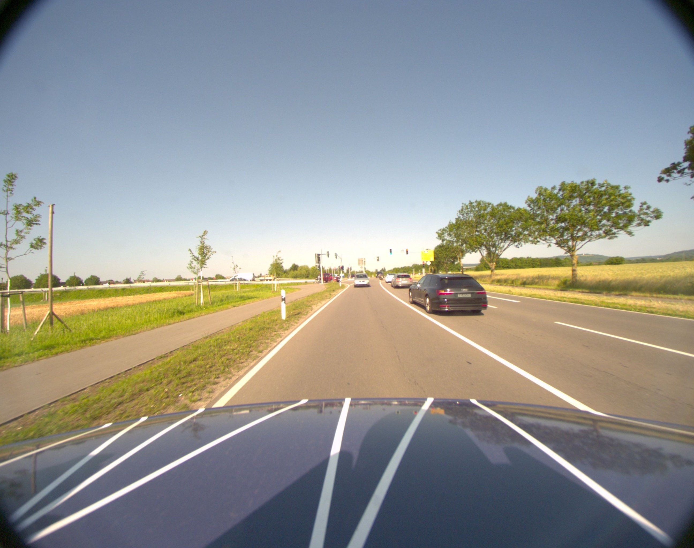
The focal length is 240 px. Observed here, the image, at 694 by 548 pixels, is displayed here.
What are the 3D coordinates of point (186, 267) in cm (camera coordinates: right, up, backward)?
(-1646, 95, -2483)

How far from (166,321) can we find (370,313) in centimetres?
931

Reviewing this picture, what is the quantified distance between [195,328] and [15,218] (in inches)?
378

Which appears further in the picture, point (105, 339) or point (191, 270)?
point (191, 270)

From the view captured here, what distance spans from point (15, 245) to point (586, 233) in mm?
38327

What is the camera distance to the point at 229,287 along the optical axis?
48.3 m

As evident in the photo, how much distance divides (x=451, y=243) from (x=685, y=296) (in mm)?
41594

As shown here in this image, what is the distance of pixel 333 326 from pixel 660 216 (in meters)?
26.0

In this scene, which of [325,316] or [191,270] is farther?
[191,270]

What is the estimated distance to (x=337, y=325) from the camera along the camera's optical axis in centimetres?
793

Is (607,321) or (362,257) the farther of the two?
(362,257)

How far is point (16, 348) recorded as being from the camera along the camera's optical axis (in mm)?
6922

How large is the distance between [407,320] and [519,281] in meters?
27.5

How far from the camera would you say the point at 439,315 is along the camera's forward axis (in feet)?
25.6

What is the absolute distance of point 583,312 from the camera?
9.19 meters

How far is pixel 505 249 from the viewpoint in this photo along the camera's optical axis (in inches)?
1393

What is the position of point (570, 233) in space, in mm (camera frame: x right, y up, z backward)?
(19408, 3745, -21312)

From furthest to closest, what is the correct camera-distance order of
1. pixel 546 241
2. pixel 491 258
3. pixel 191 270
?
1. pixel 491 258
2. pixel 191 270
3. pixel 546 241

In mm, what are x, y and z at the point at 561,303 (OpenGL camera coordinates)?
(10276, -1308, -11739)

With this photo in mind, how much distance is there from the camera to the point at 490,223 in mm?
32972

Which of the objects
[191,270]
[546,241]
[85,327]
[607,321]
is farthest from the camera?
[191,270]

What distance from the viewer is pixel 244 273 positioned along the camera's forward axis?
61468 mm

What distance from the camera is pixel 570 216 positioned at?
63.4 ft
